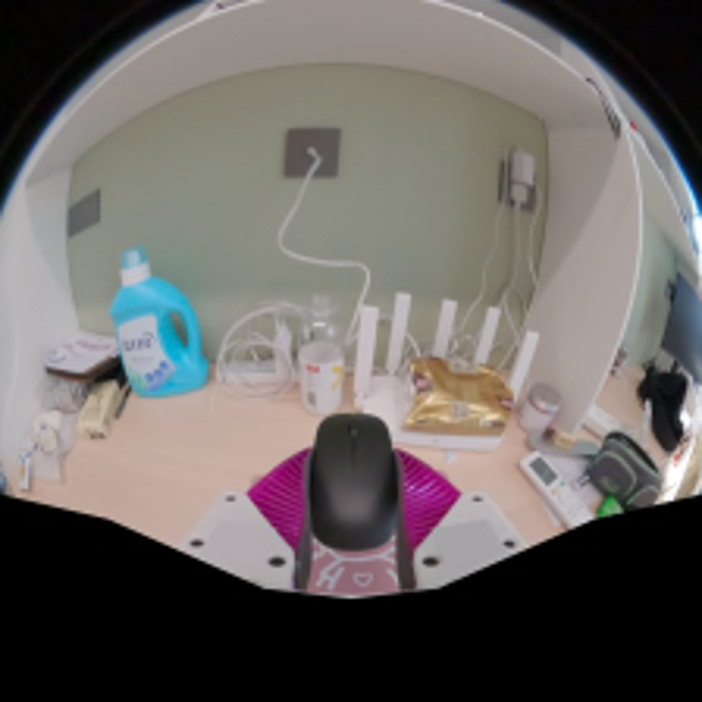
[INFO] camera range to the spot at pixel (x=521, y=151): 31.1cm.
[INFO] foreground pick, the spot at pixel (x=151, y=355) vs the spot at pixel (x=443, y=562): The spot at pixel (x=443, y=562).
[INFO] the spot at pixel (x=236, y=390) or the spot at pixel (x=534, y=440) in front: The spot at pixel (x=534, y=440).
[INFO] the spot at pixel (x=393, y=233) distance from lens: 42.8cm.
[INFO] the spot at pixel (x=405, y=293) depth (from camera): 48.1cm.
